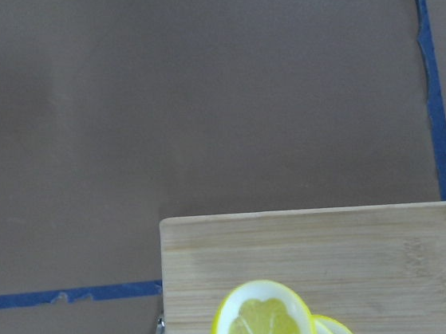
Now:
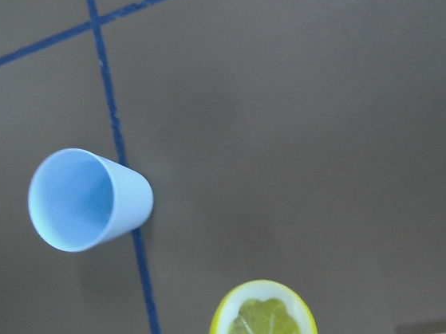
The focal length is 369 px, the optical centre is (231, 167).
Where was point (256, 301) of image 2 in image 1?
moved
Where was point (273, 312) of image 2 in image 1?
moved
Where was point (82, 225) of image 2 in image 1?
out of view
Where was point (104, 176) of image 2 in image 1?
out of view
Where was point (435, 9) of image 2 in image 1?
out of view
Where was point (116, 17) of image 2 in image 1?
out of view
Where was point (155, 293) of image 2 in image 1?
out of view
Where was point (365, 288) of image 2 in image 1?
[140, 165]
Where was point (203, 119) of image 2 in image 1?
out of view
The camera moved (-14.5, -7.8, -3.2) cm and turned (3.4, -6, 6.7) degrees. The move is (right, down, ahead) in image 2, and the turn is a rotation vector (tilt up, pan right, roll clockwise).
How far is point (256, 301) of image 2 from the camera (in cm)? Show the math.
Same point in image 1: it moved, so can't triangulate
Depth ~ 13.9 cm
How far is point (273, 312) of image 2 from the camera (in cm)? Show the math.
Same point in image 1: it moved, so can't triangulate
Depth ~ 13.6 cm
